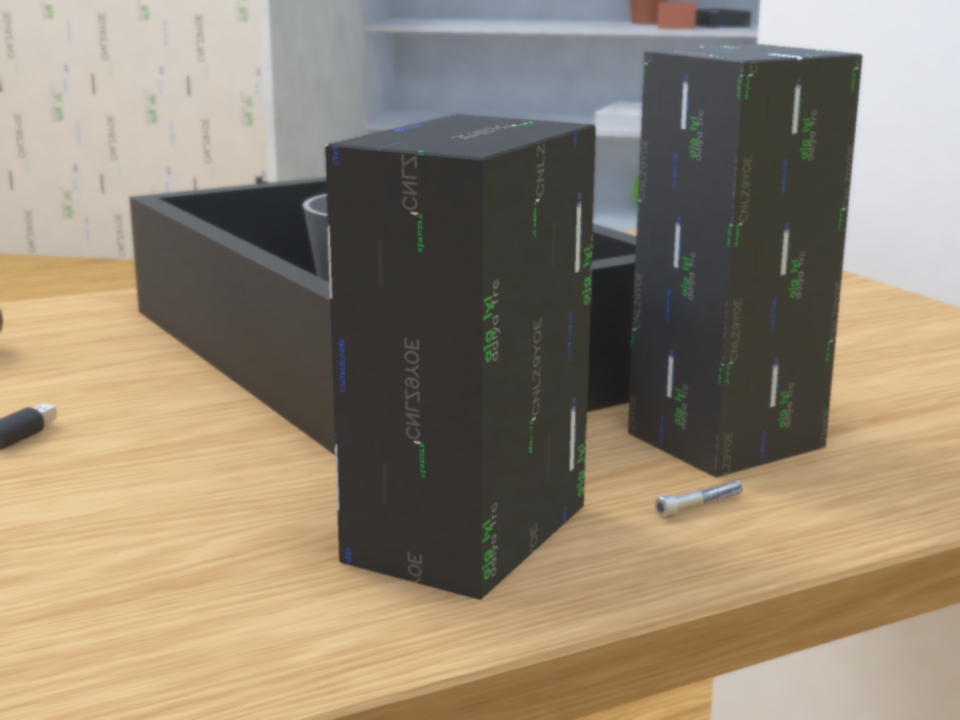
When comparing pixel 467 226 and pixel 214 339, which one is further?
pixel 214 339

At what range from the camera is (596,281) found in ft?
2.08

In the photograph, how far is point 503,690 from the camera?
42.7 centimetres

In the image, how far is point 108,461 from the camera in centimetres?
58.9

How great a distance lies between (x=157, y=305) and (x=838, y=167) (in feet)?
1.39

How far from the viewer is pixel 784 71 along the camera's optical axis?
1.735 ft

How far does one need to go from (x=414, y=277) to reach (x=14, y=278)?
313.7 centimetres

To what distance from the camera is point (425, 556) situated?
472mm

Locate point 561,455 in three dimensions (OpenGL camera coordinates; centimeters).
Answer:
(3.3, -3.8, -51.2)

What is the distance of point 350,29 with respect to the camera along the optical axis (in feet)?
7.24

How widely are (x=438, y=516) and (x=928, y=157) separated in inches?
23.96

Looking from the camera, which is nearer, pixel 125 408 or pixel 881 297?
pixel 125 408

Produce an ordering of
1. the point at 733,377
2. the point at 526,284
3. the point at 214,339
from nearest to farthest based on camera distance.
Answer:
the point at 526,284
the point at 733,377
the point at 214,339

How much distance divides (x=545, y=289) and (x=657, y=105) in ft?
0.45

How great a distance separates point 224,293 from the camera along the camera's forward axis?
685 millimetres

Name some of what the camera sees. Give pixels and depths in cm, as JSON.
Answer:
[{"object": "plug", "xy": [25, 423], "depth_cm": 60.8}, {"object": "box", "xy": [459, 343], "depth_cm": 43.9}]

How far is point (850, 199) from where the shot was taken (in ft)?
3.29

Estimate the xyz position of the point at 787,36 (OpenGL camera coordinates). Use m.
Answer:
(0.250, 0.263, -1.042)
